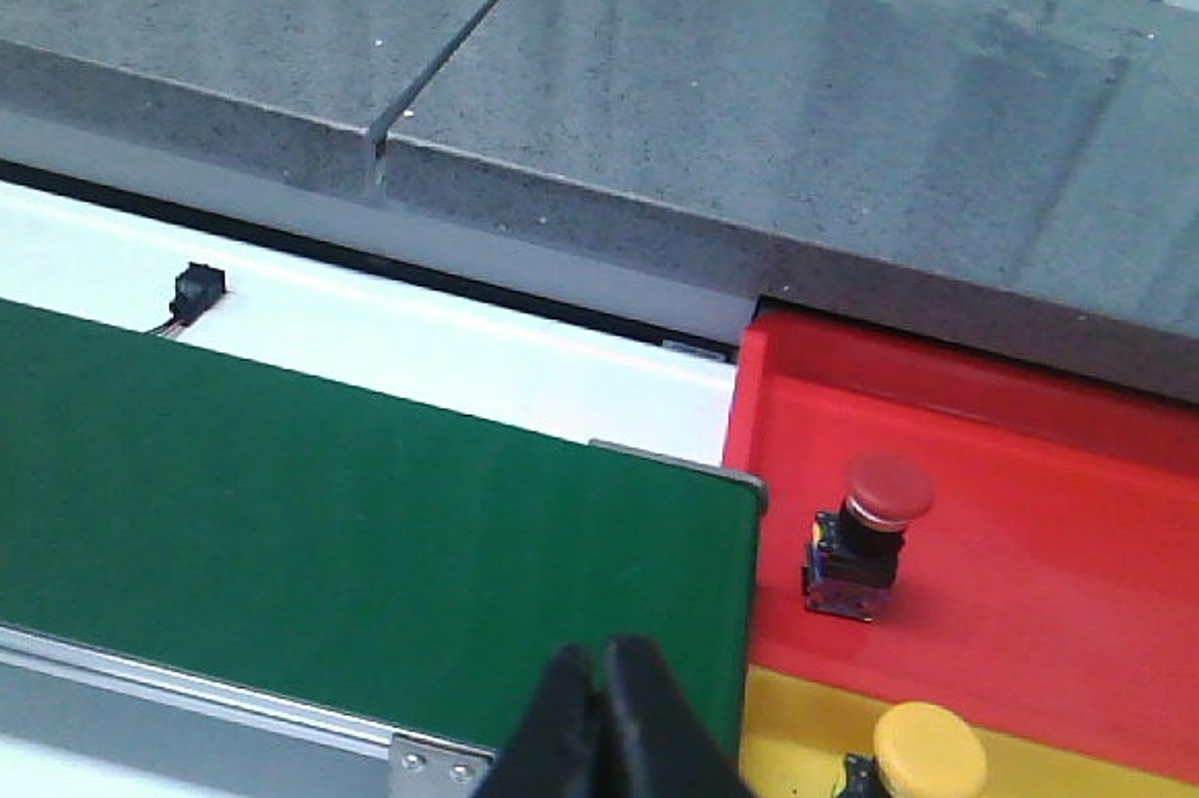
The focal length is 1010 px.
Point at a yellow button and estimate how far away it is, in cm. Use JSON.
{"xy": [927, 751], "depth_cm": 33.7}
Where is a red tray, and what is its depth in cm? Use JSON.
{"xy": [1076, 607], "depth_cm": 49.9}
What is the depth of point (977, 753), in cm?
33.9
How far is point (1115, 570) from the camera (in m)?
0.523
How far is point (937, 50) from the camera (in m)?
0.791
